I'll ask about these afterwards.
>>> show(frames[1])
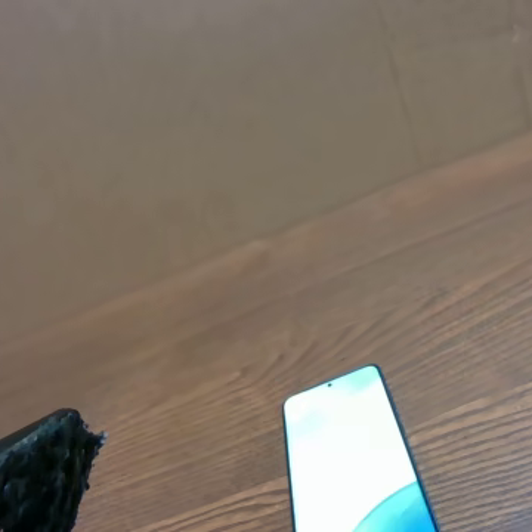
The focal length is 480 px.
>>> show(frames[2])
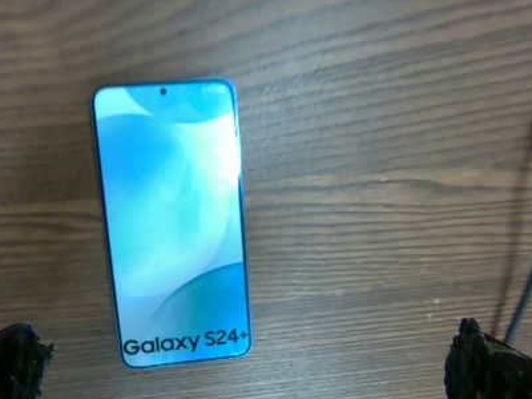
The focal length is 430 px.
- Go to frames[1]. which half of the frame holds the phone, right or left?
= right
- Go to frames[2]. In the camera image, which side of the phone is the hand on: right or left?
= right
